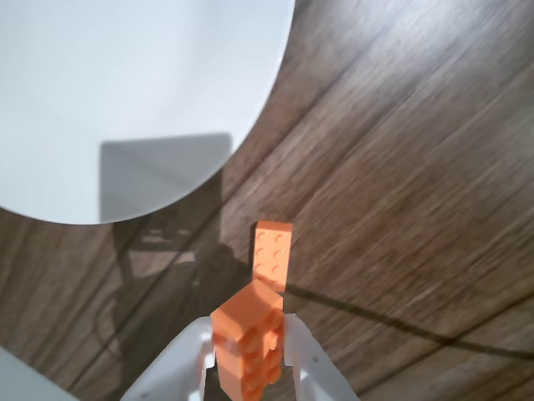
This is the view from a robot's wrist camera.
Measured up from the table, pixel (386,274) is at 0.000 meters.
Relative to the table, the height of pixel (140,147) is 0.016 meters.
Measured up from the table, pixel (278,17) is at 0.022 meters.
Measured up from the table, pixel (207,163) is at 0.023 meters.
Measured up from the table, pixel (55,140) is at 0.016 meters.
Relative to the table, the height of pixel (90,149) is 0.016 meters.
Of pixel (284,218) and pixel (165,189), pixel (284,218) is lower.
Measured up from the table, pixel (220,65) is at 0.015 meters.
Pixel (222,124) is 0.021 meters above the table.
